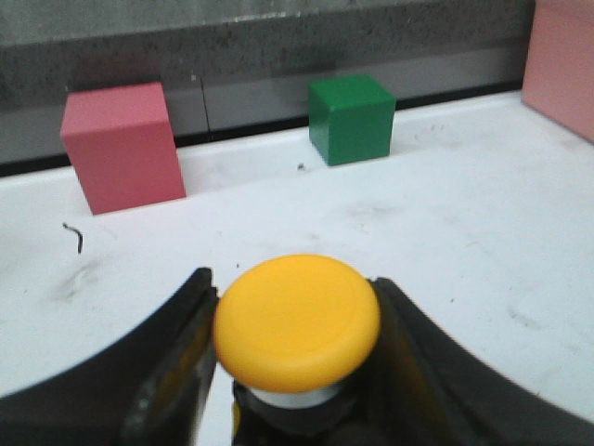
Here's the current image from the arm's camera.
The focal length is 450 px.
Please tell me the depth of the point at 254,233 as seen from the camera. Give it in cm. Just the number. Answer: 27.4
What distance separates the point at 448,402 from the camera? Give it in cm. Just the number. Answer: 7.1
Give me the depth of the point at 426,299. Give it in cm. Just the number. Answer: 23.0
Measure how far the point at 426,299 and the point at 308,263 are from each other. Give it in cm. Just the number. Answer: 13.7
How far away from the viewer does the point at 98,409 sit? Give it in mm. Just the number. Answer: 61
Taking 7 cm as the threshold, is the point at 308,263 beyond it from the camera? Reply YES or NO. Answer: YES
